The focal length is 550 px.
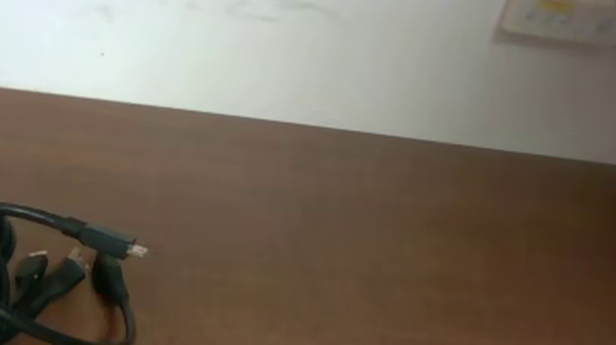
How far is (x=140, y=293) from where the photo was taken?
0.347 metres

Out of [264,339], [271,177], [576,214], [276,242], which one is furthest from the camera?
[576,214]

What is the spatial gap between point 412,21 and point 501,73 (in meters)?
0.127

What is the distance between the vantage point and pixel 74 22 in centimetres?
54.9

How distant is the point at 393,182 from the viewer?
572 mm

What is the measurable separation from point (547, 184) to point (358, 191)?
24.4cm

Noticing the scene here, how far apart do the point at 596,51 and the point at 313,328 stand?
0.501 meters

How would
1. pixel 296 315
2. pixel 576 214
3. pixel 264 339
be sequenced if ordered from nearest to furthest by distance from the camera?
1. pixel 264 339
2. pixel 296 315
3. pixel 576 214

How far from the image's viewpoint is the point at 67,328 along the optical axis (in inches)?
12.07

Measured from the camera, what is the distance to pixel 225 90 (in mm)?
614

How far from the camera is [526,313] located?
1.403 ft

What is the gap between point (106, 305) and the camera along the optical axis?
331 millimetres

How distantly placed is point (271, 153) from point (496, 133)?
295 mm

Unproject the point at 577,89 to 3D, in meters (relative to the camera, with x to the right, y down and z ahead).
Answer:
(0.309, -0.096, 0.688)

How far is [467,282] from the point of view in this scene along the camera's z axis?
0.445 metres

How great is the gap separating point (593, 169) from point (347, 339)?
19.76 inches

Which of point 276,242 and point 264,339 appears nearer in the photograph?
point 264,339

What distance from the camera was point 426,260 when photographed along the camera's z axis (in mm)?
459

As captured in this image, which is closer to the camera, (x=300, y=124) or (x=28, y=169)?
(x=28, y=169)

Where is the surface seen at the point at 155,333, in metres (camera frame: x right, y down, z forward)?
(-0.091, 0.097, 0.320)

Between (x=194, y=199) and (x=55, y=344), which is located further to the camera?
(x=194, y=199)

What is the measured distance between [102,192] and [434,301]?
272 millimetres

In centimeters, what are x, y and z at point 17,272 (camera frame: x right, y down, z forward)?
(-17.3, 6.0, 30.8)
